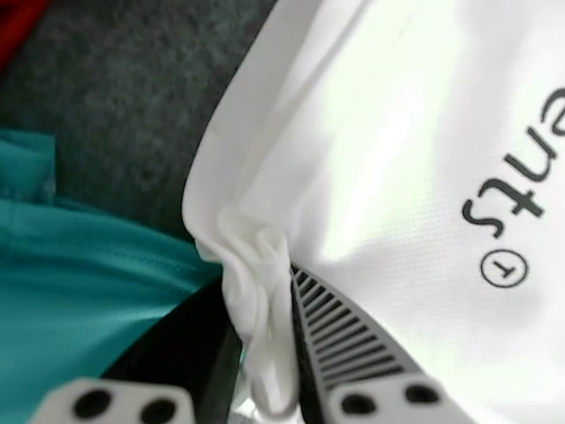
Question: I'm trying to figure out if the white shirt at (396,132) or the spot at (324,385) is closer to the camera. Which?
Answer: spot at (324,385)

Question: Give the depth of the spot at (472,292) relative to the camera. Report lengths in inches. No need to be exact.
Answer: 6

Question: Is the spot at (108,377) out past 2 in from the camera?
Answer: yep

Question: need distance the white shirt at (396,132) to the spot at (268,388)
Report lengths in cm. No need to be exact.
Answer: 9

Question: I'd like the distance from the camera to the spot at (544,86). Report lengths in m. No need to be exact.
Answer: 0.13

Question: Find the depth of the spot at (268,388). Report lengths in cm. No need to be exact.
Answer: 12

